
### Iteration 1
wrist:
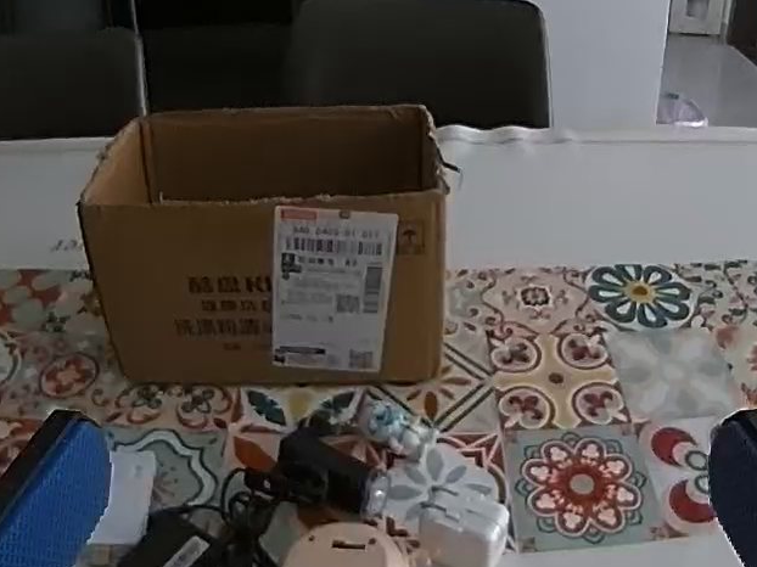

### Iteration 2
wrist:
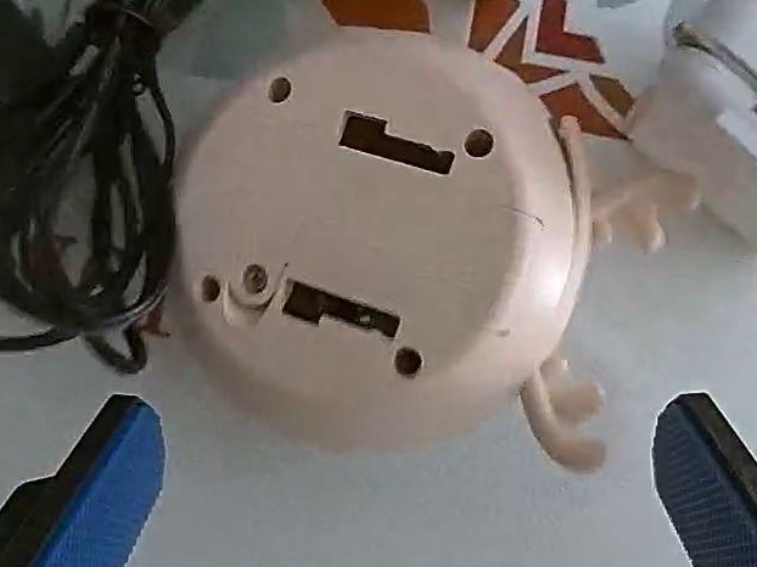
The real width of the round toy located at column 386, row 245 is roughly 6 cm.
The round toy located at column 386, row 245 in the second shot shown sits 11 cm from the camera.
